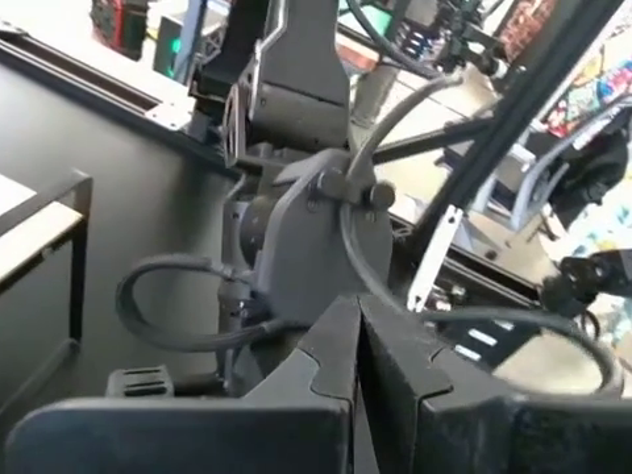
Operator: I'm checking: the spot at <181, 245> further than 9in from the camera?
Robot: yes
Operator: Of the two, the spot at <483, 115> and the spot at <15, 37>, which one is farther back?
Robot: That's the spot at <15, 37>.
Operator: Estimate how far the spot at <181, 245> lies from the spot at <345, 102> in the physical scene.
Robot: They're about 11.8in apart.
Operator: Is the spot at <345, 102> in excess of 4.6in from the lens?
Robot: yes
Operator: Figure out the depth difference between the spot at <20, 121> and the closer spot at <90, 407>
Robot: Roughly 19.9in.
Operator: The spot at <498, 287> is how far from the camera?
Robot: Estimated at 25.4in.
